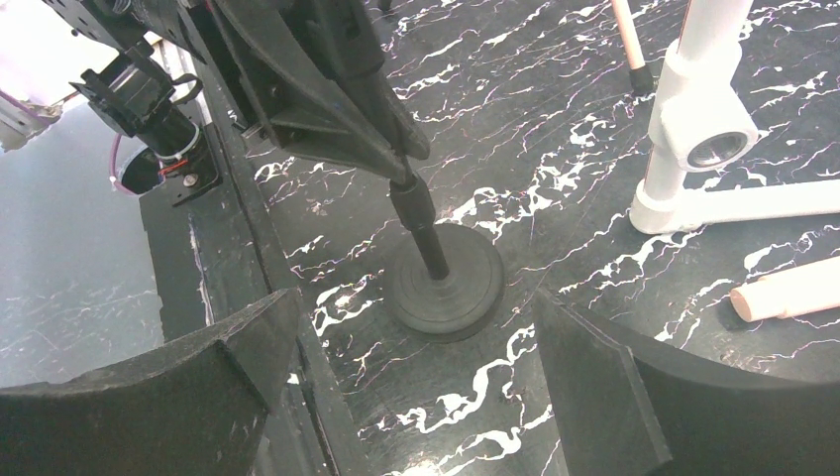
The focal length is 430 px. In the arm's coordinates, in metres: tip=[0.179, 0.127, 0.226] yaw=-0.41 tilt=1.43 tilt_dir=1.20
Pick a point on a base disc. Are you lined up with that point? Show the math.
Base disc: at (445, 307)
Going straight down, the gripper lands at: (483, 410)
Offset right in the picture ≈ -0.023 m
Offset up in the picture ≈ 0.080 m
Picture right, in the arm's axes = (cos(yaw), sin(yaw)) = (cos(-0.41), sin(-0.41)) = (0.917, -0.399)
Picture up, in the arm's axes = (-sin(yaw), cos(yaw)) = (0.399, 0.917)
Move = offset right × picture right + offset up × picture up = -0.023 × (0.917, -0.399) + 0.080 × (0.399, 0.917) = (0.011, 0.083) m
Target = tip + move = (0.179, 0.127) + (0.011, 0.083) = (0.190, 0.210) m
Length of the move = √(0.011² + 0.083²) = 0.084 m
Lined up (within 0.02 m)? 0.084 ≥ 0.02, so no
